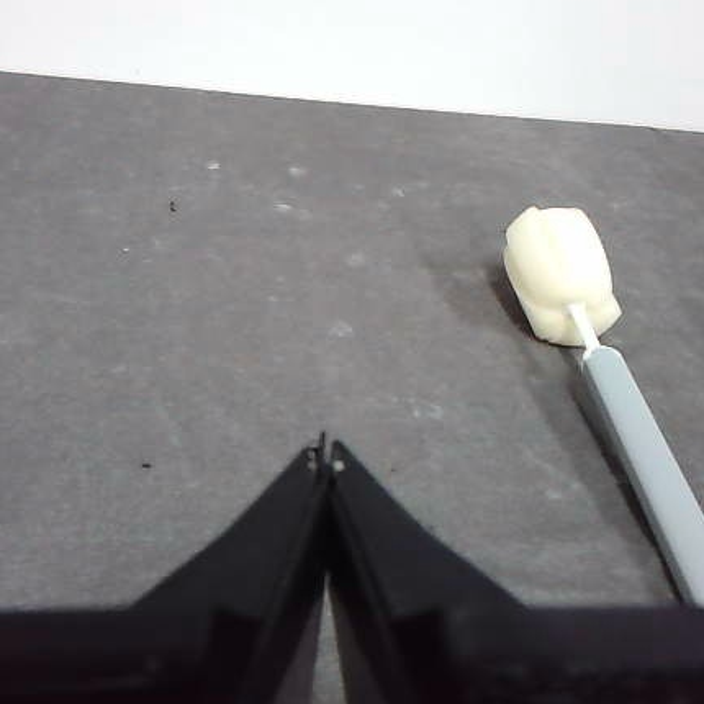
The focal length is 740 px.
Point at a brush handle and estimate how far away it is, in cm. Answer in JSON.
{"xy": [703, 575], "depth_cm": 26.5}
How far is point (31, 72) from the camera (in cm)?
68.1
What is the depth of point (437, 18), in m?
0.70
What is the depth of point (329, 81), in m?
0.72
